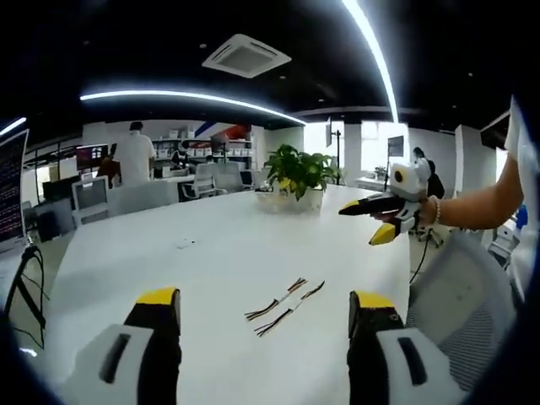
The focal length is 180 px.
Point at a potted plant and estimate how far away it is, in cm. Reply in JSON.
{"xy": [302, 173], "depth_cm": 80.7}
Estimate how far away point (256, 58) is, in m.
1.94
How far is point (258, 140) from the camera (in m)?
6.66
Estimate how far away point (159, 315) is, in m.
0.07
